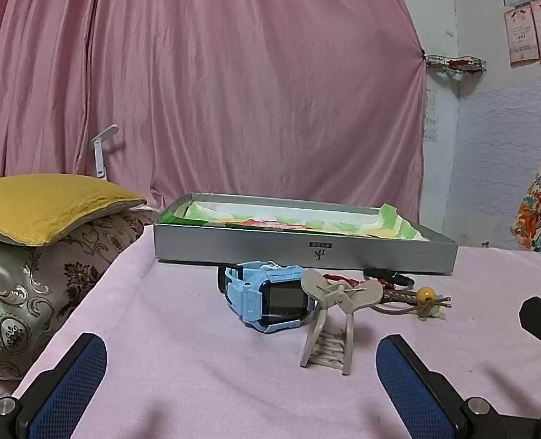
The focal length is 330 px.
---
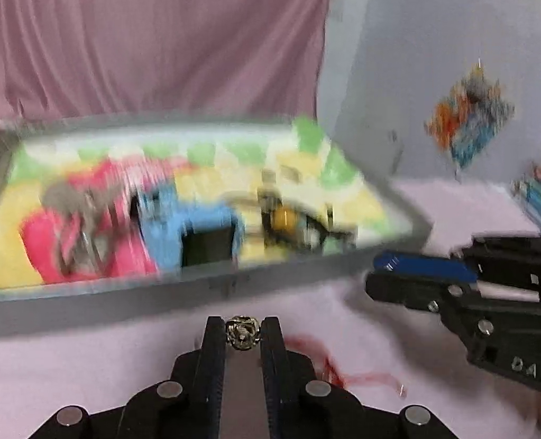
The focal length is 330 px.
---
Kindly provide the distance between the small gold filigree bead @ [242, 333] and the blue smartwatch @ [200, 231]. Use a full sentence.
The vector from the small gold filigree bead @ [242, 333] to the blue smartwatch @ [200, 231] has a length of 3 inches.
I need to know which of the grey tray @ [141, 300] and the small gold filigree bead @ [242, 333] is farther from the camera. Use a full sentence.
Checking the grey tray @ [141, 300] against the small gold filigree bead @ [242, 333], the farther from the camera turns out to be the grey tray.
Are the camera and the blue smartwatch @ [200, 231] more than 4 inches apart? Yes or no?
yes
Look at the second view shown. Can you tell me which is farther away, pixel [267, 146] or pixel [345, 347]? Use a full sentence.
Between pixel [267, 146] and pixel [345, 347], the object deeper in the scene is pixel [267, 146].
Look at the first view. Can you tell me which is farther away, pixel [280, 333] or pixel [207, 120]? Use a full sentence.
Looking at pixel [280, 333] and pixel [207, 120], the one further back is pixel [207, 120].
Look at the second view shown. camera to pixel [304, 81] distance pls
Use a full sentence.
The picture puts pixel [304, 81] at a depth of 54 inches.
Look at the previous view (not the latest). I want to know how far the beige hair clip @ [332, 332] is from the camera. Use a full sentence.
The camera's distance to the beige hair clip @ [332, 332] comes out to 9 inches.
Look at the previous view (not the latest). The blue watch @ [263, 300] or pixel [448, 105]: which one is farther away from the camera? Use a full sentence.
Between pixel [448, 105] and the blue watch @ [263, 300], the one that lies farther from the camera is pixel [448, 105].
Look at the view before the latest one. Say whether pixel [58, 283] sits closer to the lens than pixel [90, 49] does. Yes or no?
yes
